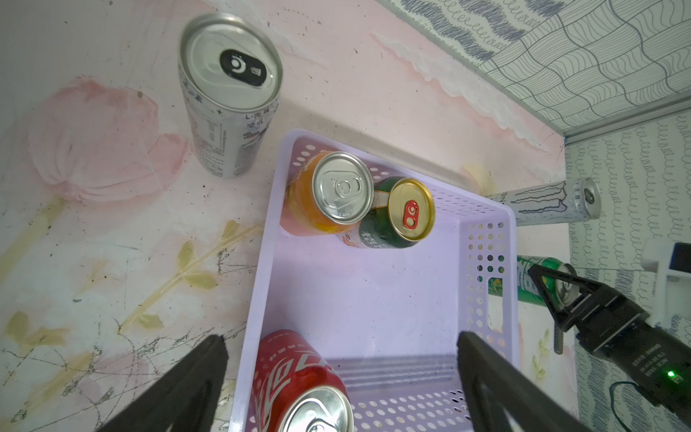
A person stands opposite the camera, facing it. Is 'reach left from the slim can at x=562, y=201' the right advice for getting the red can at x=298, y=389? Answer in JSON. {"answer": "no"}
Suppose a gust pushed the orange can at x=329, y=192 leftward in the camera's view. Would that bring it nearer to the slim can at x=562, y=201 side to side? Answer in JSON. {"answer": "no"}
Would the red can at x=298, y=389 take up less of the picture if it were relocated to the slim can at x=562, y=201's position? Answer in JSON. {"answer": "yes"}
